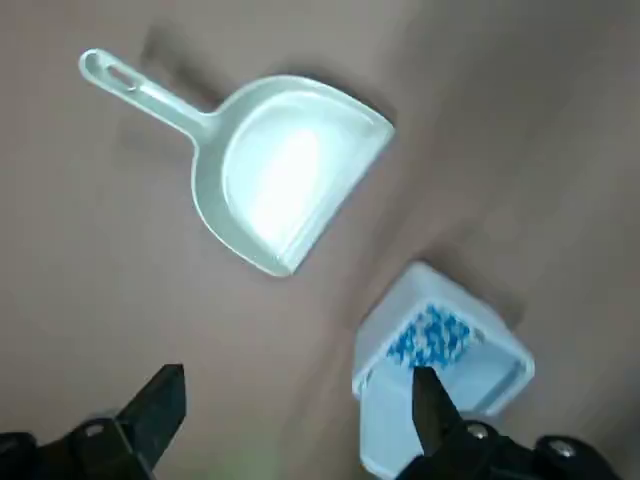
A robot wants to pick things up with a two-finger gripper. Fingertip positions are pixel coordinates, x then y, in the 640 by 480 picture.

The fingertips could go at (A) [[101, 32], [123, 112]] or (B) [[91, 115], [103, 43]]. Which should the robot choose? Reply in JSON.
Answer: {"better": "A", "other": "off_balance"}

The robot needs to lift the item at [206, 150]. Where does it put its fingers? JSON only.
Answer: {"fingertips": [[141, 128], [185, 74]]}

